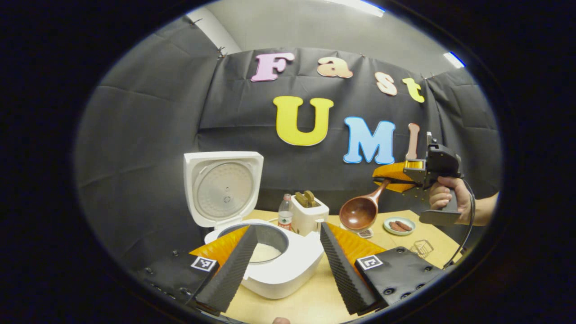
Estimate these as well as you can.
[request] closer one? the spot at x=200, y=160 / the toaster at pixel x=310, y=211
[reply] spot at x=200, y=160
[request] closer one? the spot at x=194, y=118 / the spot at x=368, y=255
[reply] spot at x=368, y=255
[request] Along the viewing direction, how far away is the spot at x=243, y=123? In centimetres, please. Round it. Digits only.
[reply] 82
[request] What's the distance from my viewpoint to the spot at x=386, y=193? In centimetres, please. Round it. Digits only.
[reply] 80
